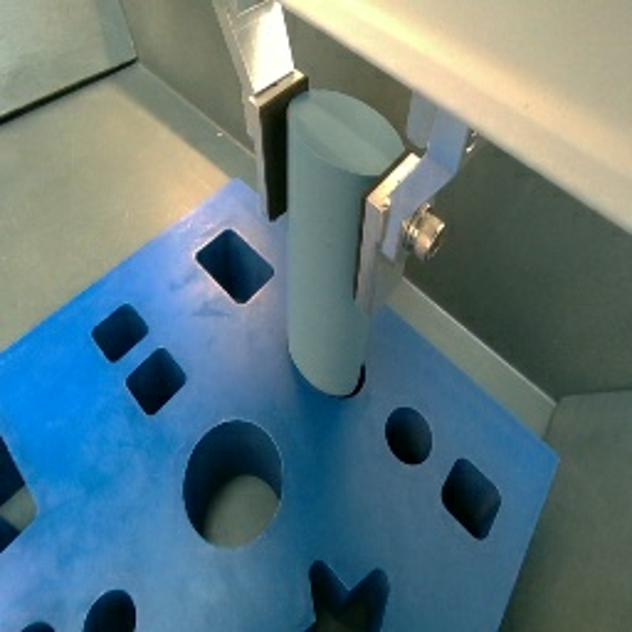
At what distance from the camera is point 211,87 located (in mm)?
375

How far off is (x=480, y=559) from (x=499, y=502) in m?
0.023

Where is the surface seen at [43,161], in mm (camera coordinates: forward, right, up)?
(347, -242, 105)

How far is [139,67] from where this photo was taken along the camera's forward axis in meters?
0.436

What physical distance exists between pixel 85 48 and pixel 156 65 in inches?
2.93

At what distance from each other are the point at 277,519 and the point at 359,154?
114 millimetres

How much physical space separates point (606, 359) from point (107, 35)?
1.683ft

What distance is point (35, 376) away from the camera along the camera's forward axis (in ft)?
0.613

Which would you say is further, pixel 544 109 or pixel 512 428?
pixel 512 428

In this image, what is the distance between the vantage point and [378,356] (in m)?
0.204

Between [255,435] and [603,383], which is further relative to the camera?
[603,383]

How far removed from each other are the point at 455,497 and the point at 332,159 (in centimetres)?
14.8

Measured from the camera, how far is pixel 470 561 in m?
0.157

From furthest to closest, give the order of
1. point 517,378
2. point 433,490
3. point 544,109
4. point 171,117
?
point 171,117, point 517,378, point 433,490, point 544,109

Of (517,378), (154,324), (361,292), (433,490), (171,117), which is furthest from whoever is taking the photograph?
(171,117)

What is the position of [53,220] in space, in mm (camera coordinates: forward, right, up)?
(311, -209, 58)

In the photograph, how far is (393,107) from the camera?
268 mm

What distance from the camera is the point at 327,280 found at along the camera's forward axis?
14.3 centimetres

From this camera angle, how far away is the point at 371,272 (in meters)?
0.128

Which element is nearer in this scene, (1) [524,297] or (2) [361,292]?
(2) [361,292]

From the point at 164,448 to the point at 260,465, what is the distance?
0.053 m

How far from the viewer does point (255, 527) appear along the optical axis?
206 mm

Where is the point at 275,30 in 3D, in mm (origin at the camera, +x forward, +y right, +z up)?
(127, -11, 71)
